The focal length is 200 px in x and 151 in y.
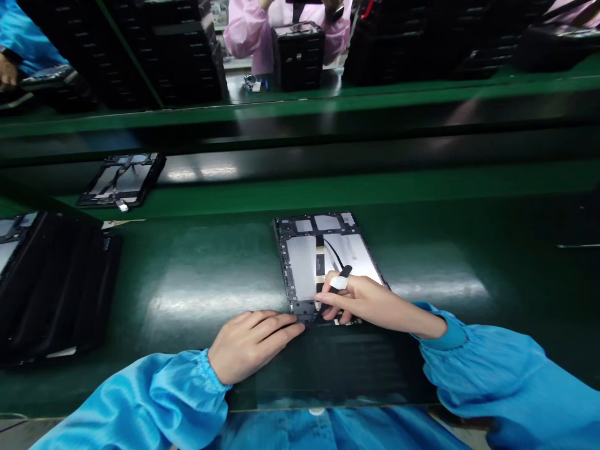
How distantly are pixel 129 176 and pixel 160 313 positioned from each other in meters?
0.48

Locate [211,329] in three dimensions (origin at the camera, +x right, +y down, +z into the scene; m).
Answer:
(-0.136, 0.212, 0.286)

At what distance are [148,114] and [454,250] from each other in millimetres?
1108

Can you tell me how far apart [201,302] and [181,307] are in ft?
0.11

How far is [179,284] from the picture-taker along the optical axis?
32.1 cm

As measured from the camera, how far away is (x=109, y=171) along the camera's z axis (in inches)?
18.69

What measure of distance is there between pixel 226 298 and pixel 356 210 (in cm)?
34.3

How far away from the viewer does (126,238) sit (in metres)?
0.36

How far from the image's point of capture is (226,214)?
0.42 meters

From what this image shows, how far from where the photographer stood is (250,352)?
0.721 feet

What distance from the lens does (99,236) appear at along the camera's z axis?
1.063ft

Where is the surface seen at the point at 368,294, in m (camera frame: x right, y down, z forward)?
(0.081, 0.111, 0.256)

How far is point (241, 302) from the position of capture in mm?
314

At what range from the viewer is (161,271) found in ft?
1.08

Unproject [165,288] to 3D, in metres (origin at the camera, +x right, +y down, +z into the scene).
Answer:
(-0.234, 0.147, 0.316)

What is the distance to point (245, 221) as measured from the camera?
1.340ft
